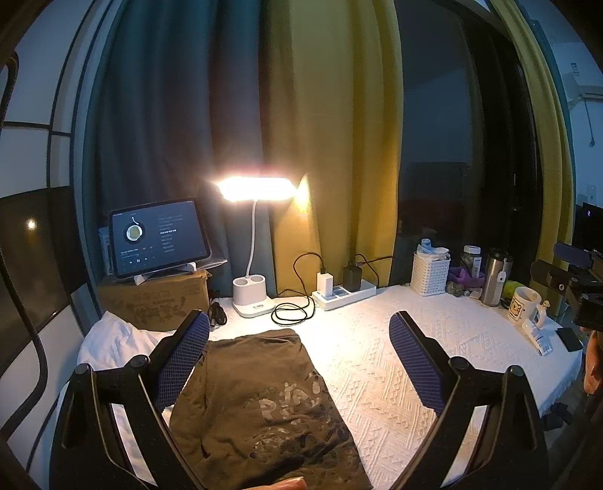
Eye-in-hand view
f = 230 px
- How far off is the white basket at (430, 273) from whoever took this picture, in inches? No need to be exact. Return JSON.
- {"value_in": 24}
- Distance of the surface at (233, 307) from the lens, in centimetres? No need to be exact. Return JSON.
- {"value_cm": 61}
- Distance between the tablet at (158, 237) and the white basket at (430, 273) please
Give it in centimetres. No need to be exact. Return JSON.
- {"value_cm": 75}
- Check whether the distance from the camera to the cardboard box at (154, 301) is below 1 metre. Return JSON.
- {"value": true}
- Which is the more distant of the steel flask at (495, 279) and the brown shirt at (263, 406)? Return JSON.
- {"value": "steel flask"}
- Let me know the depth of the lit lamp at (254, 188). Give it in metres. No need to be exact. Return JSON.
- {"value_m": 0.49}
